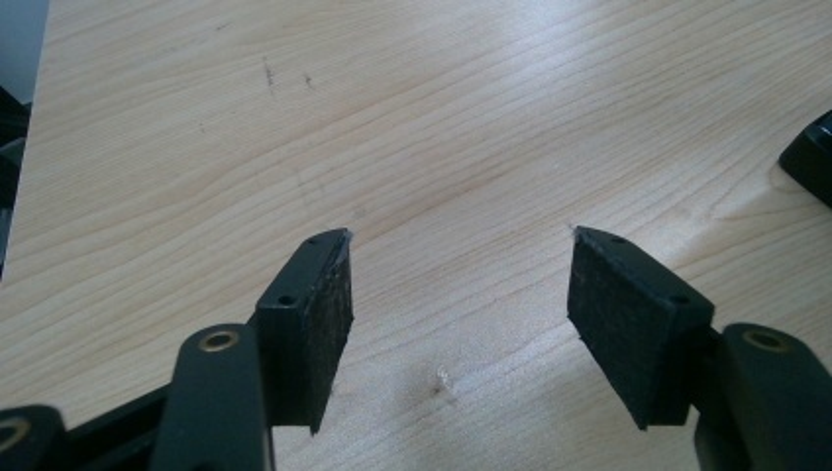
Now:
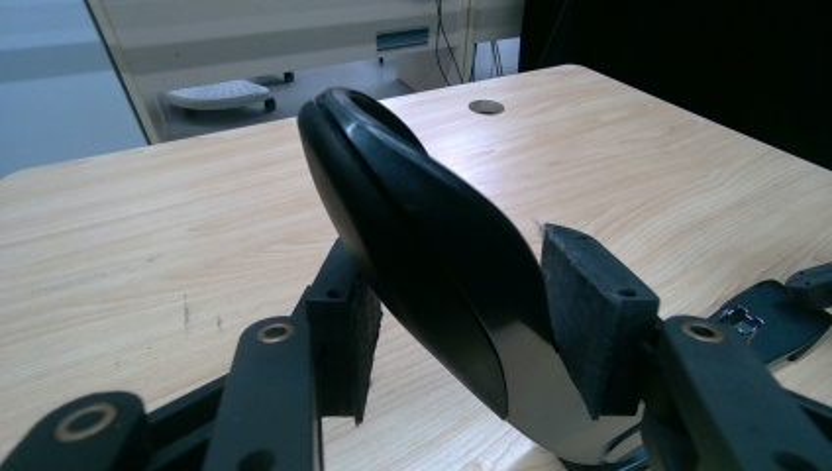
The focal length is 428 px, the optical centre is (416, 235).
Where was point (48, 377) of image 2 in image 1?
[136, 147]
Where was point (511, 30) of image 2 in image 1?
out of view
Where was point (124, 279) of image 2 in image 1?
[195, 50]
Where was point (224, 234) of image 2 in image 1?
out of view
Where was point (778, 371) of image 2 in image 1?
out of view
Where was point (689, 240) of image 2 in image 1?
out of view
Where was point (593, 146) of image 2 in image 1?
out of view
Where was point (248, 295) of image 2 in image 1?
[338, 49]
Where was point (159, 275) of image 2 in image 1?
[233, 42]
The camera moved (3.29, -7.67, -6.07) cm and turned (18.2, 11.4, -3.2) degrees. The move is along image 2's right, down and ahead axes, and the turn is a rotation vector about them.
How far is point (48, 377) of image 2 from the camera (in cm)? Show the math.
In image 1: (136, 147)
Lens distortion: small
Without the rotation = (136, 147) rotated by (-18.2, -11.4, 3.2) degrees = (5, 261)
Parallax in y = 261 - 377 = -116 px
Pixels from centre = 261 - 235 = 26 px
Depth = (focal length * move down - pixels from centre * move ahead) / parallax = (428 * (-7.67) - 26 * (-6.07)) / (-116) = (-3282.76 - (-157.82)) / (-116) = -3124.94 / (-116) = 26.9 cm
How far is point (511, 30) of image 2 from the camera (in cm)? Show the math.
In image 1: out of view, so can't triangulate
Depth by eye ≈ 174.6 cm
